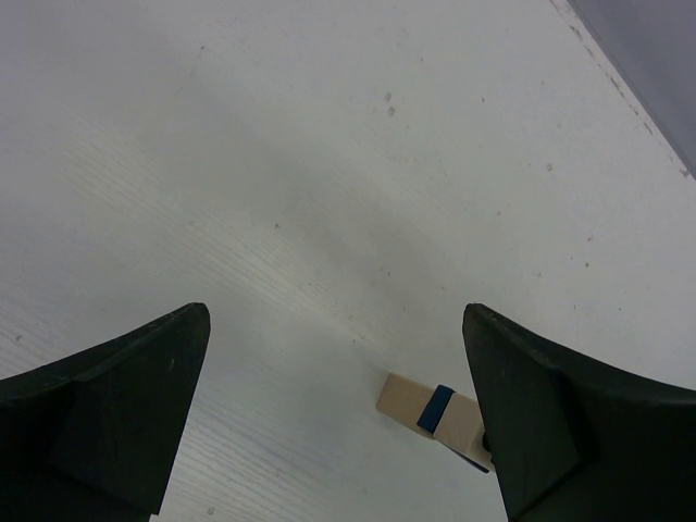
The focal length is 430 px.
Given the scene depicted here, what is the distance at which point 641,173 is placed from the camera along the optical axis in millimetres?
486

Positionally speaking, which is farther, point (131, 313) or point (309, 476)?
point (309, 476)

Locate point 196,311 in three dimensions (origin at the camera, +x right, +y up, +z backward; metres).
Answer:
(-0.052, -0.016, -0.140)

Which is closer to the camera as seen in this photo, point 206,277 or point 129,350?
point 129,350

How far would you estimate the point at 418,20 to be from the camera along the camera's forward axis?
1.184 feet

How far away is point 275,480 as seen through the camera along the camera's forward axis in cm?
29.3

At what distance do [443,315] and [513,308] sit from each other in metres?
0.08

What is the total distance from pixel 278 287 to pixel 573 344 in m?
0.31

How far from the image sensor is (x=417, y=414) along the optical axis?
289 mm

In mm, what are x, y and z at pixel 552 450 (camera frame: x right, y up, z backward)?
(40, -38, -85)

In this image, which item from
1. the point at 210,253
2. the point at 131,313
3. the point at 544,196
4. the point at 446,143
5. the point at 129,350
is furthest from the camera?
the point at 544,196

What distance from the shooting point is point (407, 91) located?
1.160 feet

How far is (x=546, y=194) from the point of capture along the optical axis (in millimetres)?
417

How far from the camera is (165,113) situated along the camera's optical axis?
0.904 ft

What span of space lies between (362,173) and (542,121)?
8.34 inches

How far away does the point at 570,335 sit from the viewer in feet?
1.40

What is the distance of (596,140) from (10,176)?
20.16 inches

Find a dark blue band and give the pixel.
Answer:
(436, 410)
